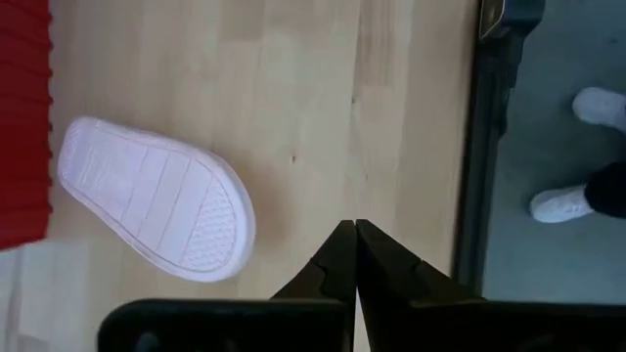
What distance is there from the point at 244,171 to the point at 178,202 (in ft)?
0.252

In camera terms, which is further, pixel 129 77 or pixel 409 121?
pixel 129 77

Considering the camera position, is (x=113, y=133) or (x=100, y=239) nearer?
(x=113, y=133)

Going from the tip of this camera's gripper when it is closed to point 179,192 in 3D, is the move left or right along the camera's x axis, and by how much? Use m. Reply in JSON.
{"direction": "left", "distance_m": 0.118}

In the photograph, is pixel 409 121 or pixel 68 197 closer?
pixel 409 121

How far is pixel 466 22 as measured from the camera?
0.887ft

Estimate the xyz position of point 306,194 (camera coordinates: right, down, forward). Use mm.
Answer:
(-9, 14, 297)

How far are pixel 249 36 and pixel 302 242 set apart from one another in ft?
0.674

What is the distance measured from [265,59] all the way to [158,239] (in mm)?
188

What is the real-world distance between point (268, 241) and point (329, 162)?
95mm

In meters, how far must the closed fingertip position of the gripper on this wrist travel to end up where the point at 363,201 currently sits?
0.181

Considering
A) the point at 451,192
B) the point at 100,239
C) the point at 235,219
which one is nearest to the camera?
the point at 235,219

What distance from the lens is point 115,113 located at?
339 millimetres

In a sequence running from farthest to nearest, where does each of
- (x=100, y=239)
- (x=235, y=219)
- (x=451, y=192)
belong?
(x=100, y=239)
(x=451, y=192)
(x=235, y=219)

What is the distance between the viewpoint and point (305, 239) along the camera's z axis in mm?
298

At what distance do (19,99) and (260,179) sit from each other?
0.273 metres

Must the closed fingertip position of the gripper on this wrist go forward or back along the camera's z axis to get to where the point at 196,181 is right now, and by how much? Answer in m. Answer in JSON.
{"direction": "forward", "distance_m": 0.136}

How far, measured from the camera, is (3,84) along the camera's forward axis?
1.039 feet

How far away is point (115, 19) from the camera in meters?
0.339

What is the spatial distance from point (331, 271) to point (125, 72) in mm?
365

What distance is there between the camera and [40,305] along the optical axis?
36.0cm

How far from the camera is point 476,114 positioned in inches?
10.41

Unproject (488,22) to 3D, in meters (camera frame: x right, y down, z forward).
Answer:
(0.131, -0.119, 0.238)

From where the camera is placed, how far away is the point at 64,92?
353 mm

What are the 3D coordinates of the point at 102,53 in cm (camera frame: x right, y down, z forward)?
(-23.4, -13.8, 34.3)

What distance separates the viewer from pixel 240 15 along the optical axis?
31.0cm

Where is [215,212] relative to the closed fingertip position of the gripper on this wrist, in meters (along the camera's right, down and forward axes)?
(-0.086, 0.006, 0.130)
